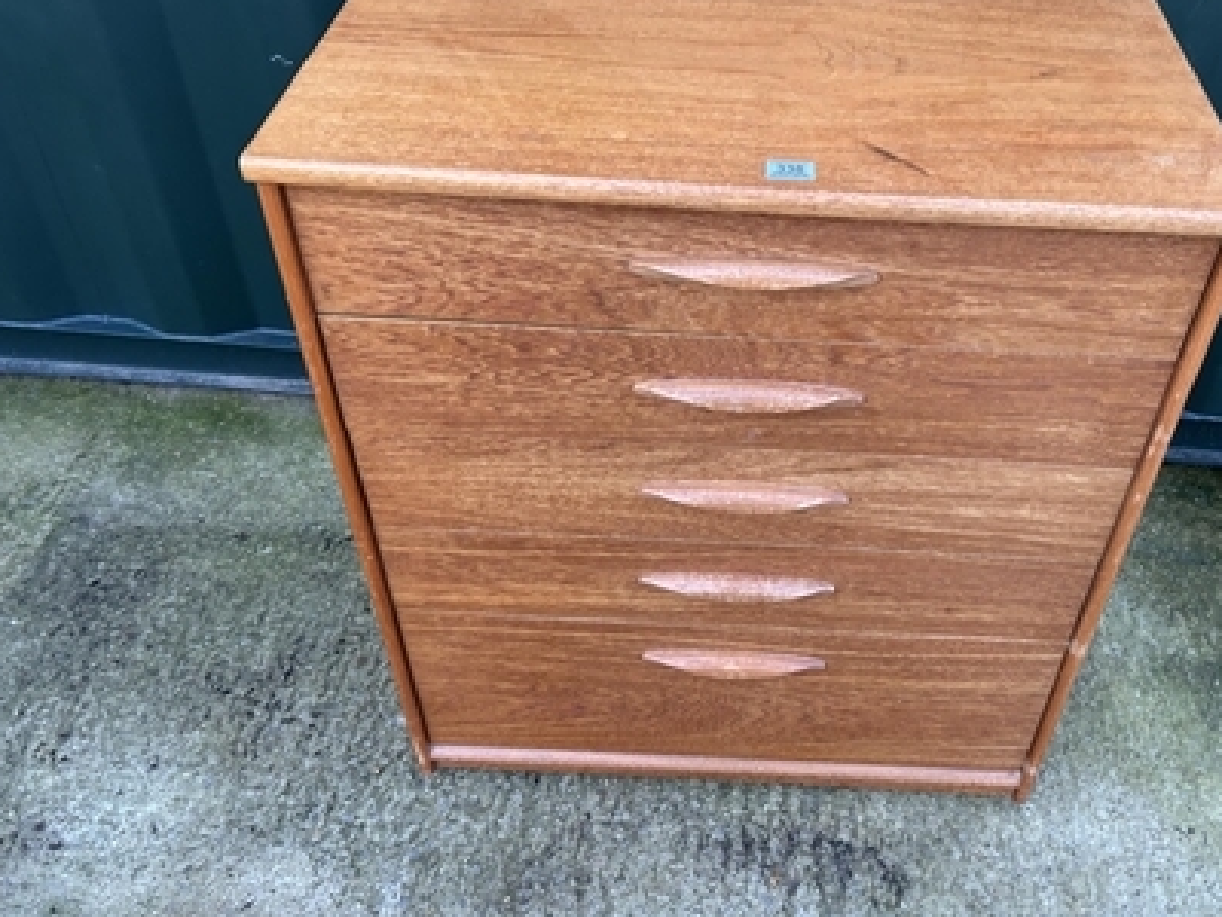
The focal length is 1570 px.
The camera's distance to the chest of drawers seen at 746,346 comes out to 140 centimetres.
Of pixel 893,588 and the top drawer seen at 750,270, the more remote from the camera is pixel 893,588.
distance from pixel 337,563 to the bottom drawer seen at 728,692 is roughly 64 centimetres
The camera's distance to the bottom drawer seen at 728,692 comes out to 173 centimetres.
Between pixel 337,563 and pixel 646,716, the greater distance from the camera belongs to pixel 337,563.
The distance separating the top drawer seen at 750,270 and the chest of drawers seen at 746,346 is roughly 9 centimetres.
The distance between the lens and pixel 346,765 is 185 centimetres.
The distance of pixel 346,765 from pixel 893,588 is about 71 centimetres.
